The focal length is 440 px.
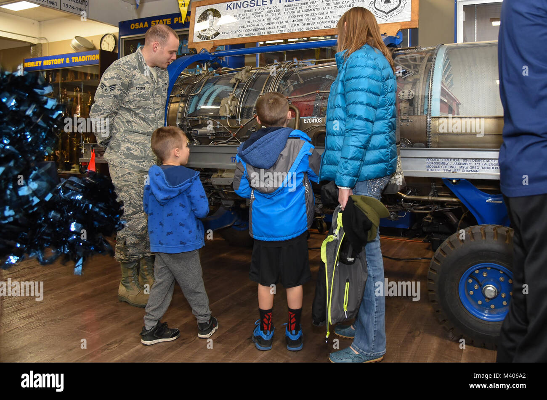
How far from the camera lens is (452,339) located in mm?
2992

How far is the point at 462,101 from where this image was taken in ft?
10.4

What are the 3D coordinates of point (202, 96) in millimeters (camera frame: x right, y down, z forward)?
(-725, -1061, 4543)

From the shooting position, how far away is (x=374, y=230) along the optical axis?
242 cm

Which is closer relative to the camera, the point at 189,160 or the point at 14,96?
the point at 14,96

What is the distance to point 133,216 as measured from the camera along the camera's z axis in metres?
3.61

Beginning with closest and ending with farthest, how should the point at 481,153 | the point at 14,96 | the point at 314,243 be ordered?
the point at 14,96, the point at 481,153, the point at 314,243

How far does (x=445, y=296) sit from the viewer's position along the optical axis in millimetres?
2941

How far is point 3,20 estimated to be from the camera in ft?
36.4

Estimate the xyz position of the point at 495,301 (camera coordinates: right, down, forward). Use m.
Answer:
(1.44, 0.66, 2.90)

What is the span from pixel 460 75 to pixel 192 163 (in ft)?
7.56

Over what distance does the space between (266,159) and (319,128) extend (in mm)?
1172

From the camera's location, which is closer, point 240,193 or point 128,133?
point 240,193

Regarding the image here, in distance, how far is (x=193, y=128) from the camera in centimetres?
445

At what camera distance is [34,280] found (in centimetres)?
431

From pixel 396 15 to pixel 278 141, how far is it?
232 centimetres

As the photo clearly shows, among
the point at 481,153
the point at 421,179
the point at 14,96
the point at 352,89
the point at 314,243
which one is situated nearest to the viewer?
the point at 14,96

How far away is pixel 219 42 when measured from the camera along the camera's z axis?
514 cm

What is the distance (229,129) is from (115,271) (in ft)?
6.32

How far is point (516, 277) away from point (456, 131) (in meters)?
1.62

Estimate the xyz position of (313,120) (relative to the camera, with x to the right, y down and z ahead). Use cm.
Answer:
(34, -68, 379)

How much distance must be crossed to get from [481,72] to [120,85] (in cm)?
269

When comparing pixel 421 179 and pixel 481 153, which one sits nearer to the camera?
pixel 481 153
